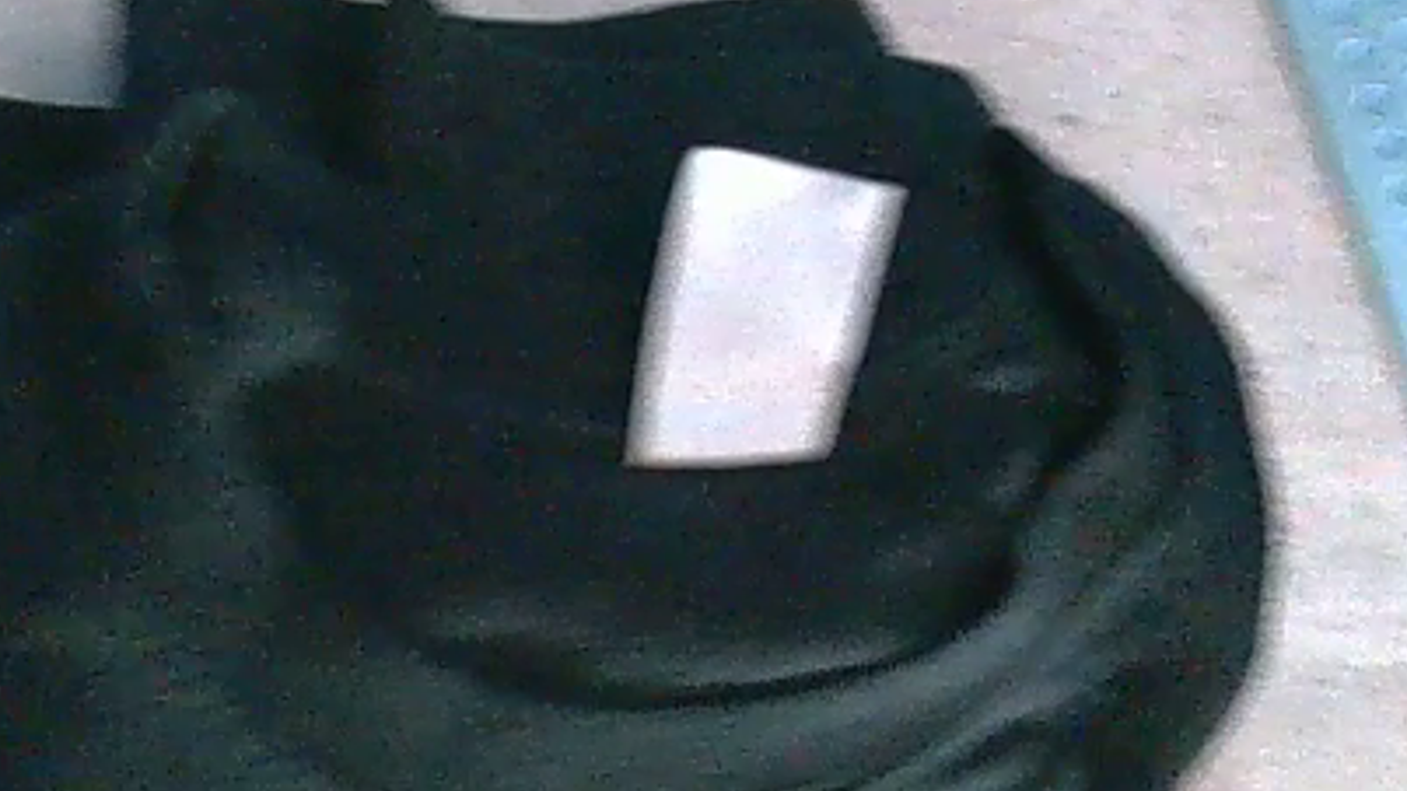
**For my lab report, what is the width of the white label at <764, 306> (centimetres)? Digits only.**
3.4

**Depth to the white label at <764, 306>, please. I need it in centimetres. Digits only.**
20.3

